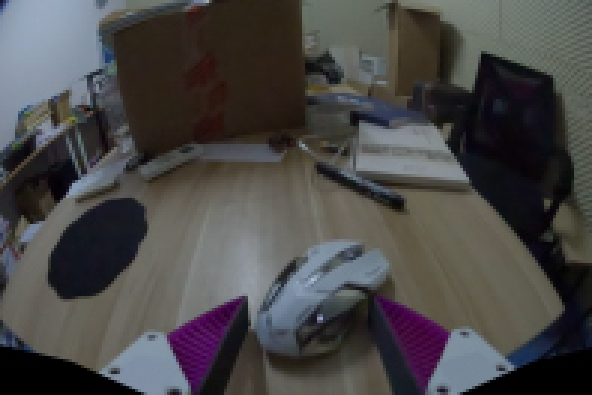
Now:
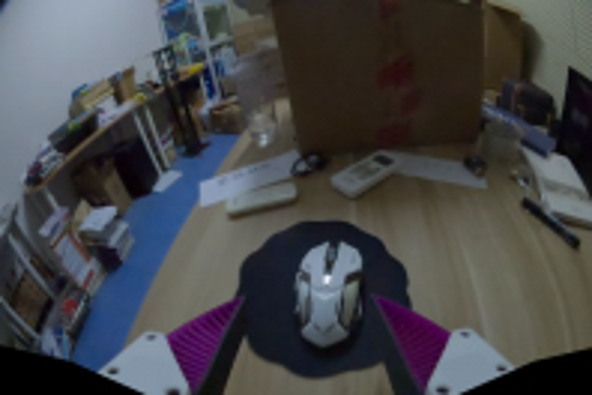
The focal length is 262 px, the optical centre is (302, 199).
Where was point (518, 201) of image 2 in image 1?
[312, 167]
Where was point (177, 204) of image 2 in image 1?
hidden
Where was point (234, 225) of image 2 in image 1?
[74, 207]
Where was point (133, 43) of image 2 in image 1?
[72, 66]
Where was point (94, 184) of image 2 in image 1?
[31, 201]
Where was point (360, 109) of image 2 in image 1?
[174, 108]
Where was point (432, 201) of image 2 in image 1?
[208, 177]
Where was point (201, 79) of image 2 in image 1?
hidden
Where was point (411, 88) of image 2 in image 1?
[216, 82]
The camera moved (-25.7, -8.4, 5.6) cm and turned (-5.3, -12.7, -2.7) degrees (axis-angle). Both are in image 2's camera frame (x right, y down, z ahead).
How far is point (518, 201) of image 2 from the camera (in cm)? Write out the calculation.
Match in image 1: (312, 167)
Lens distortion: too large to triangulate
Estimated depth ≈ 32.7 cm
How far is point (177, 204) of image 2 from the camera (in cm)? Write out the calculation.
Match in image 1: hidden, so can't triangulate
Estimated depth ≈ 177.8 cm
